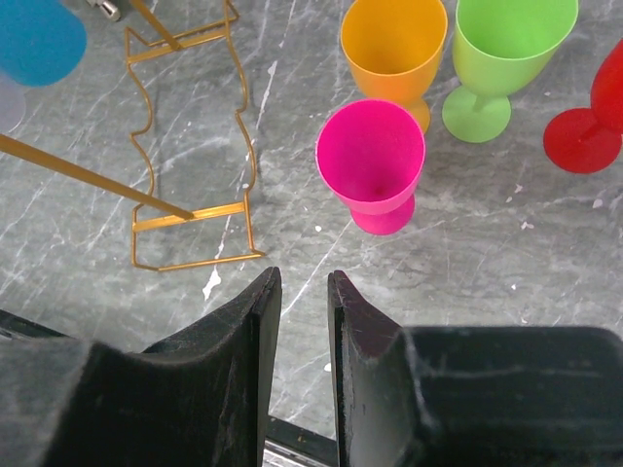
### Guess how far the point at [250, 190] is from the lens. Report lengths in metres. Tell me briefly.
Around 0.45 meters.

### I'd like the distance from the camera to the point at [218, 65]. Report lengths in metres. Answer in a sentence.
It's about 0.53 meters away.

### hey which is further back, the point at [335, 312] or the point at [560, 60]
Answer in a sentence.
I'd go with the point at [560, 60].

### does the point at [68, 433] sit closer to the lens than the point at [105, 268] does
Yes.

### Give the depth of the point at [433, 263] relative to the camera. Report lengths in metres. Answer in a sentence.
The point at [433, 263] sits about 0.42 meters away.

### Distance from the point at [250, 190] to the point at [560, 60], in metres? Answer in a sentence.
My estimate is 0.38 meters.

